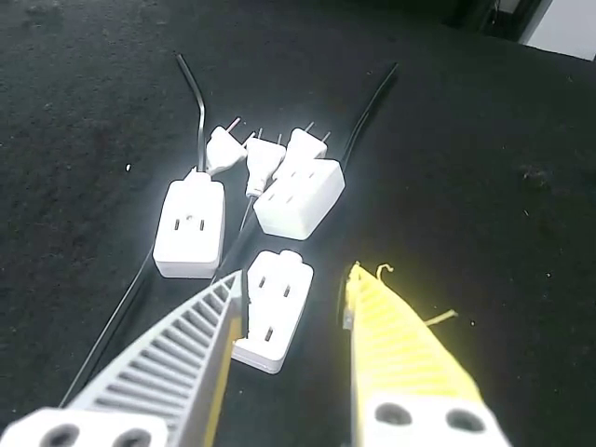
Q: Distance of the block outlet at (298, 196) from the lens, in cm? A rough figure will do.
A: The block outlet at (298, 196) sits about 21 cm away.
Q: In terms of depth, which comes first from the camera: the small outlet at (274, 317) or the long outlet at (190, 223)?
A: The small outlet.
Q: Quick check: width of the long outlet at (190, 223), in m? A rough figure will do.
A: My estimate is 0.03 m.
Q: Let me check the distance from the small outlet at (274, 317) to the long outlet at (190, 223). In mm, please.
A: Looks like 62 mm.
